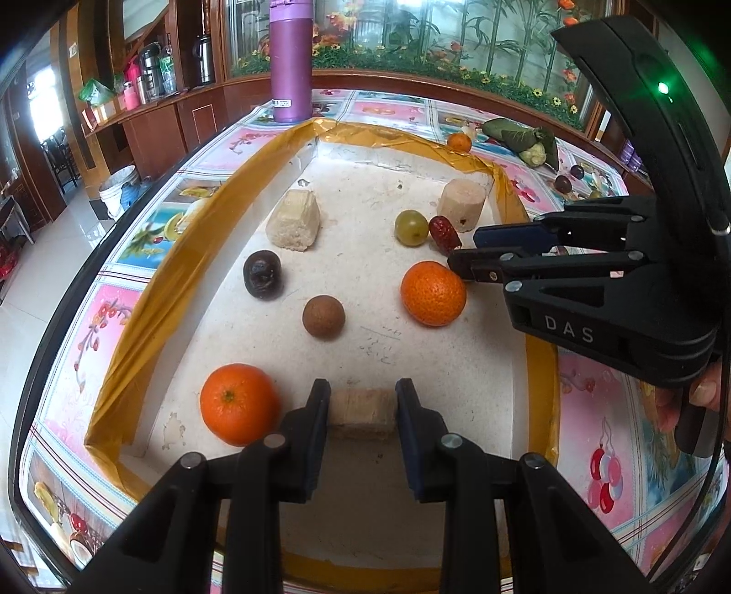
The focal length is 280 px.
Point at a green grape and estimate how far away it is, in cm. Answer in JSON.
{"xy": [412, 227], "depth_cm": 17.5}
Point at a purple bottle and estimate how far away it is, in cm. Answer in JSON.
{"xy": [290, 87], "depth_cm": 29.9}
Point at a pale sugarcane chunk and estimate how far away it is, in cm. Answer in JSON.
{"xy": [293, 225], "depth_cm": 15.9}
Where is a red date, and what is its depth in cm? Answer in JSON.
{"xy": [442, 231], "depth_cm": 17.0}
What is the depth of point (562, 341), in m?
0.076
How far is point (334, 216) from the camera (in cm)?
20.0
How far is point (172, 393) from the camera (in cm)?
11.9
